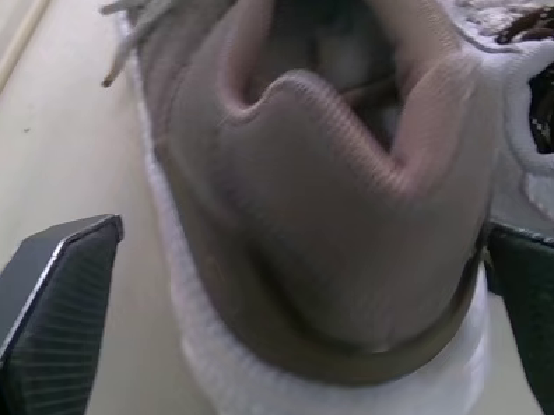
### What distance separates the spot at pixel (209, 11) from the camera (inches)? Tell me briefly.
The camera is separated from the spot at pixel (209, 11) by 4.4 in.

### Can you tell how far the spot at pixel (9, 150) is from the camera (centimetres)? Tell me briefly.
The camera sees the spot at pixel (9, 150) at a depth of 21.4 cm.

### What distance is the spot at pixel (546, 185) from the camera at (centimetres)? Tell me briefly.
The camera sees the spot at pixel (546, 185) at a depth of 14.1 cm.

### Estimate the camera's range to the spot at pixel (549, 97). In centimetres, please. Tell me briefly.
The spot at pixel (549, 97) is at a depth of 15.1 cm.

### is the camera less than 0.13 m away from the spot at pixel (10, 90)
no

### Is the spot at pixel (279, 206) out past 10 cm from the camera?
no

